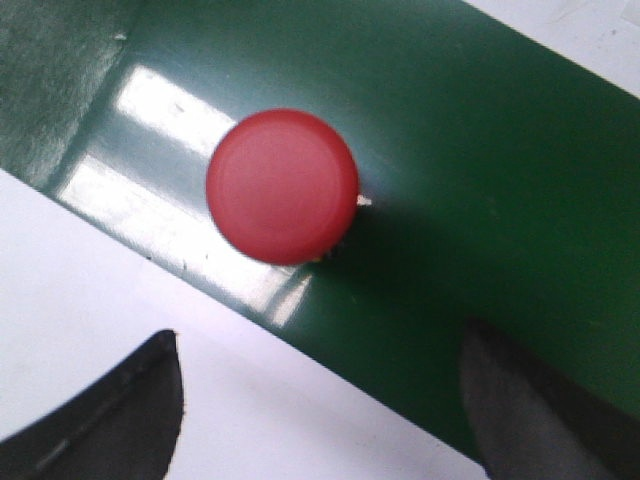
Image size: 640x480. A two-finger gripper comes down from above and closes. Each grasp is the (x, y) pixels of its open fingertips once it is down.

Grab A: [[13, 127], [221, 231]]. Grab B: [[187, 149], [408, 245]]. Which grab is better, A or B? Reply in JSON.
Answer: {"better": "B", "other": "finger_hits_object"}

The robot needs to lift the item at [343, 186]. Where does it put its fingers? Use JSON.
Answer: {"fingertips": [[260, 289], [333, 93]]}

